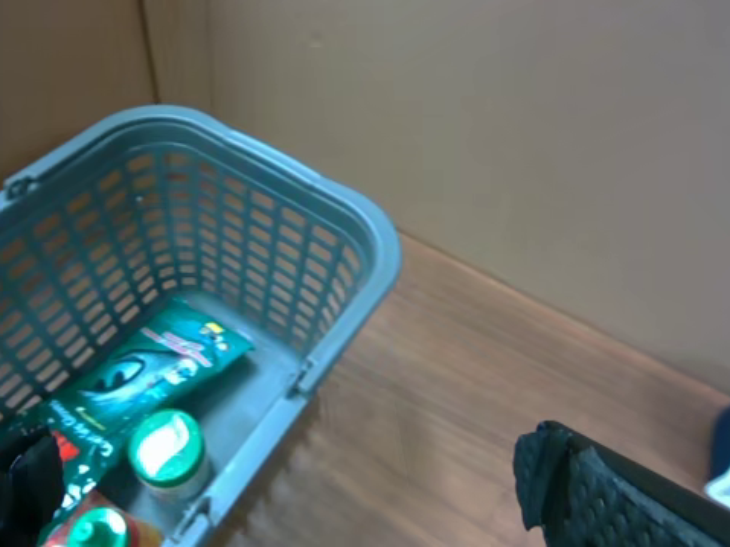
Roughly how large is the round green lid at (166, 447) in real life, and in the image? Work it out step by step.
Real size ≈ 6.4 cm
Opposite edges: (151, 417), (184, 482)
Size in pixels = √((184 - 151)² + (482 - 417)²) = 73 px
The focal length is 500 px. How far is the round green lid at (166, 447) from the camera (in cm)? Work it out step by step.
Distance from the camera = focal length × real size / size in pixels = 500 × 6.4 / 73 = 43.8 cm
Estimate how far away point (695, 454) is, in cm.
58.8
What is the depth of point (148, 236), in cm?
53.3
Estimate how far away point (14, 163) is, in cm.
57.3
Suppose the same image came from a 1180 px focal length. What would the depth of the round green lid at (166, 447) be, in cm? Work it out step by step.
Distance from the camera = focal length × real size / size in pixels = 1180 × 6.4 / 73 = 103.5 cm
